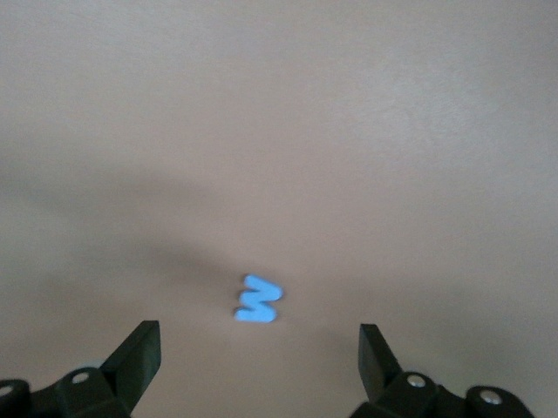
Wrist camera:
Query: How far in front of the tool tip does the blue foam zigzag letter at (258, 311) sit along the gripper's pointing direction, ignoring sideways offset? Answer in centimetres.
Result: 10.6
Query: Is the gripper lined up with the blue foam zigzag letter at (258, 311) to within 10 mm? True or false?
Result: False
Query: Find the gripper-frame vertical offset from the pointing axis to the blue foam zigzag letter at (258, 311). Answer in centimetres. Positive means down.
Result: 2.7
